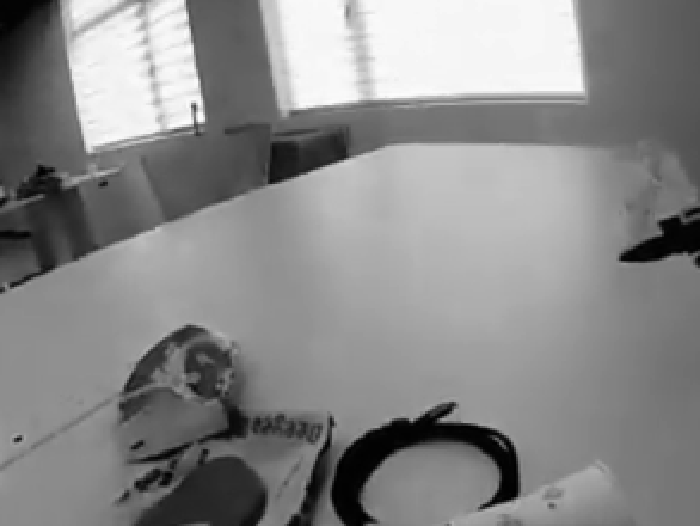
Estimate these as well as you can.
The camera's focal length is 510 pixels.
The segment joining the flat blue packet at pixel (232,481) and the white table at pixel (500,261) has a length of 500 mm.
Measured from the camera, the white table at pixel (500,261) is 690 mm away.
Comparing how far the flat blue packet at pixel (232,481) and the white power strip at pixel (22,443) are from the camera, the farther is the white power strip.
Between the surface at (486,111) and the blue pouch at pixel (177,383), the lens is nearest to the blue pouch at pixel (177,383).
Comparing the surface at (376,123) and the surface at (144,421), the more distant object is the surface at (376,123).
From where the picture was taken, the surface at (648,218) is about 718 mm away.
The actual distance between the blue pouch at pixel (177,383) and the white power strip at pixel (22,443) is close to 188 mm.
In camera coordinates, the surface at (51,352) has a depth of 571 mm.
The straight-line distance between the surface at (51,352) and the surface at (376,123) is 2324 mm.
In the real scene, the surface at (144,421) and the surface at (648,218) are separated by 767 mm, point to point.
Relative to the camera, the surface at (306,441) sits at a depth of 342 mm.
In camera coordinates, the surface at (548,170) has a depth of 1255 mm.
